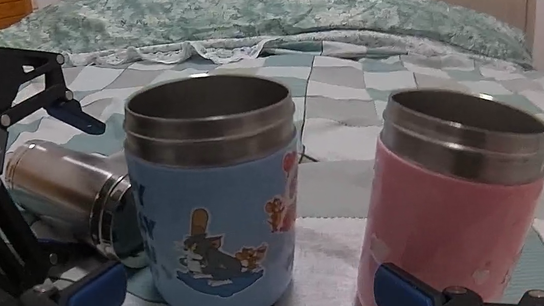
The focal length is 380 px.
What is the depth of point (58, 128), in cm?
49.9
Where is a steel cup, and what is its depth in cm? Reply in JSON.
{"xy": [66, 186], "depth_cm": 23.5}
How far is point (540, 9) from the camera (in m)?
1.701
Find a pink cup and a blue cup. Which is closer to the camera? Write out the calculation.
Pink cup: pixel (449, 216), depth ≈ 13.3 cm
Blue cup: pixel (220, 216), depth ≈ 15.6 cm
Depths: 13.3 < 15.6
Closer to the camera: pink cup
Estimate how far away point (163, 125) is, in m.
0.145
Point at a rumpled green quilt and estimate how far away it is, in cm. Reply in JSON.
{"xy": [250, 22], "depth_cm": 91.6}
